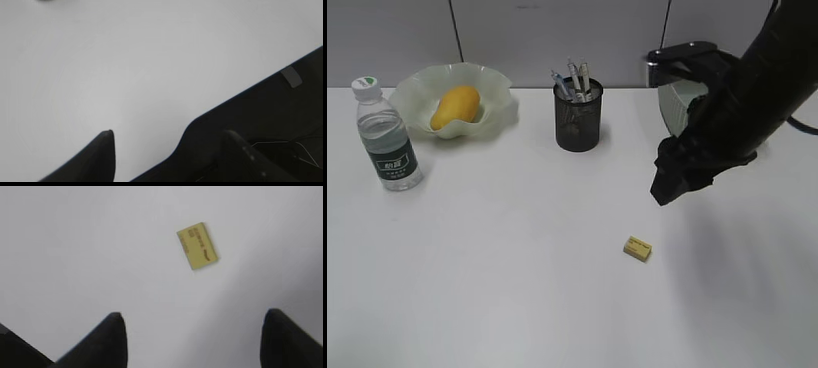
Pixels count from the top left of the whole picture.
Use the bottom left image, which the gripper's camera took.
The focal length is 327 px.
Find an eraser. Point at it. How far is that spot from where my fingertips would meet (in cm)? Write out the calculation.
Where the fingertips would meet: at (194, 336), depth ≈ 12.1 cm
Eraser: at (196, 245), depth ≈ 24.0 cm
Ahead = object depth - fingertip depth = 24.0 - 12.1 = 11.9 cm
Right of the fingertips ≈ 0.0 cm
Down from the fingertips ≈ -4.1 cm
Total distance = √(ahead² + right² + down²) = √(11.9² + 0.0² + (-4.1)²) = 12.6 cm
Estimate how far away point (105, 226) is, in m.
0.26
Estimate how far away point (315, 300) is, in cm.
24.6
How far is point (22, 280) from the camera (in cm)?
27.1
